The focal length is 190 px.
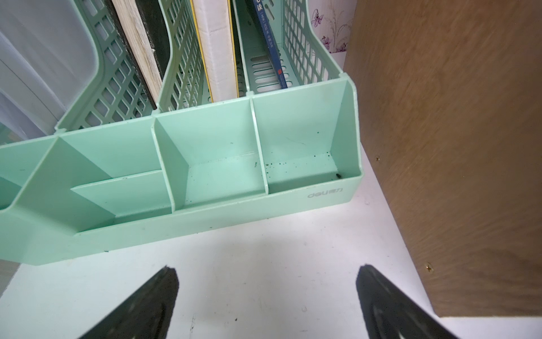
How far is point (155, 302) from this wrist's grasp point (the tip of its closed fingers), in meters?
0.05

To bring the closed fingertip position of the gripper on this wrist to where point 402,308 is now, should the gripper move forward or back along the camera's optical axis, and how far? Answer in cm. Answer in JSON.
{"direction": "back", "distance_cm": 2.9}

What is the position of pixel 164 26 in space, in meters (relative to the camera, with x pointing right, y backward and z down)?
(-0.127, -0.232, -0.161)

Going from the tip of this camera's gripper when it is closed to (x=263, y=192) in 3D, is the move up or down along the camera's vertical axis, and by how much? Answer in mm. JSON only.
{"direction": "up", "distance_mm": 28}

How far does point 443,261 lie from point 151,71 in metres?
0.34

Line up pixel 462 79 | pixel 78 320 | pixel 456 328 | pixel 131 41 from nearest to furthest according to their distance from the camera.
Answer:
pixel 462 79 → pixel 456 328 → pixel 78 320 → pixel 131 41

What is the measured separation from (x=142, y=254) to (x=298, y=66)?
0.981ft

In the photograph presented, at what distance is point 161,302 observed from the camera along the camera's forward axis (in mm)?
82

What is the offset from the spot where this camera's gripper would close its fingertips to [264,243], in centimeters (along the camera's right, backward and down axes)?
(-0.4, -8.2, 1.6)

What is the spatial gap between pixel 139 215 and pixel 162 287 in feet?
0.46

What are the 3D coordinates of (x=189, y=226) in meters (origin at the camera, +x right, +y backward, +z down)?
(-0.072, -0.175, 0.051)

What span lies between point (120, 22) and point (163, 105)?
107 mm

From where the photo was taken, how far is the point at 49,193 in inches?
5.57

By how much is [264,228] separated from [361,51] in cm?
20.9

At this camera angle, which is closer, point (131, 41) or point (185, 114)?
point (185, 114)

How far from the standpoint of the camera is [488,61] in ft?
0.31

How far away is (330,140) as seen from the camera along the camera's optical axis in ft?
0.68

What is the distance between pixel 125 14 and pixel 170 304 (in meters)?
0.25

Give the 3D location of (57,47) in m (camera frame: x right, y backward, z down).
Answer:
(-0.189, -0.170, -0.101)

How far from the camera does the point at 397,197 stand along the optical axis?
17.9 cm

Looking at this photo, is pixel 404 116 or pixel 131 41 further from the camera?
pixel 131 41

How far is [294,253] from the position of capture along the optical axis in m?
0.17

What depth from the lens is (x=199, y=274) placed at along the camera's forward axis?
16.8cm

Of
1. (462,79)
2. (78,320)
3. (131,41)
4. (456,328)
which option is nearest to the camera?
(462,79)

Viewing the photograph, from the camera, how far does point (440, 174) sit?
0.13 m

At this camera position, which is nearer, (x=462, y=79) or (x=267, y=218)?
(x=462, y=79)

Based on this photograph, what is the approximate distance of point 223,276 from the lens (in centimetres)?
16.5
